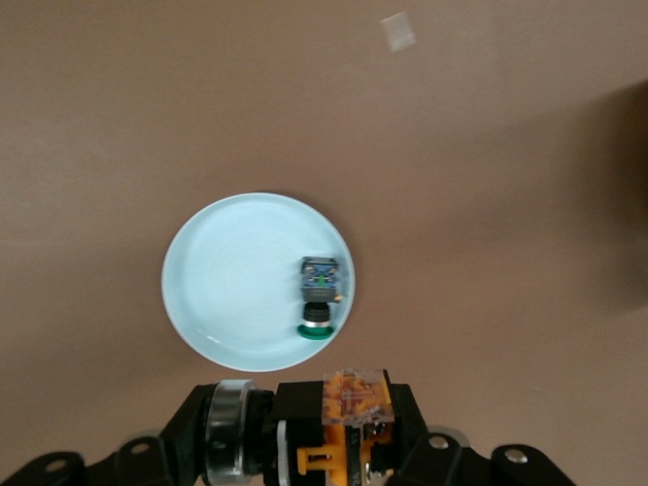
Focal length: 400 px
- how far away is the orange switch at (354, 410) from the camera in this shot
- roughly 13 centimeters
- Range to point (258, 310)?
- roughly 41 centimeters
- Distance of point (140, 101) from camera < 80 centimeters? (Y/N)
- Y
